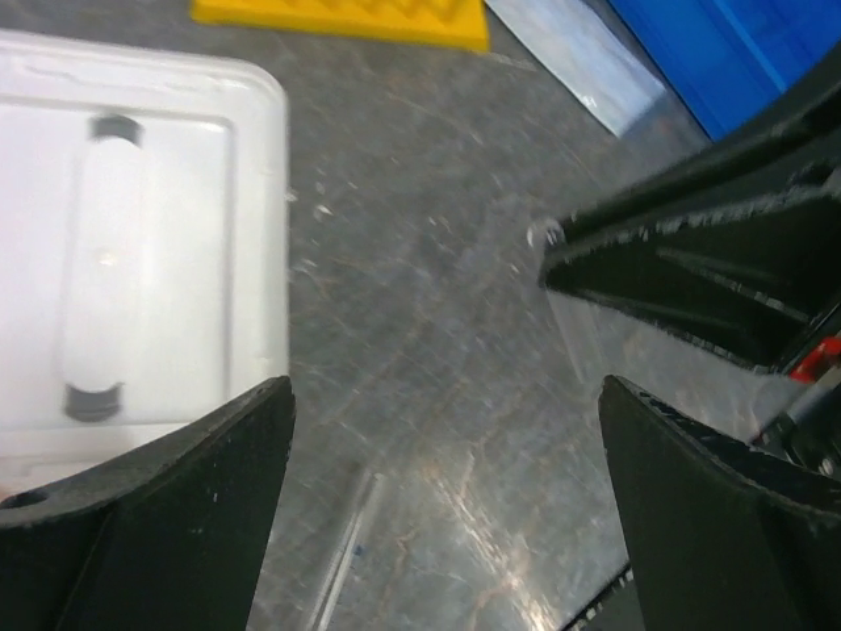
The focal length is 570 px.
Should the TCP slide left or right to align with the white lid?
Left.
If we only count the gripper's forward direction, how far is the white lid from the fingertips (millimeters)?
209 millimetres.
